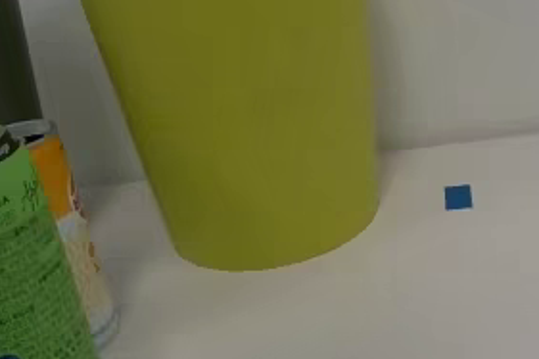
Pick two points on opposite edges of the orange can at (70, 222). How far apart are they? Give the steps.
Actual span ≈ 13.4 cm
Opposite edges: (30, 122), (114, 330)
Apparent span = √((114 − 30)² + (330 − 122)²) = 224 px
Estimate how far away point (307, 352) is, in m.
0.41
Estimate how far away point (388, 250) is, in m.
0.49
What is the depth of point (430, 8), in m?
0.61
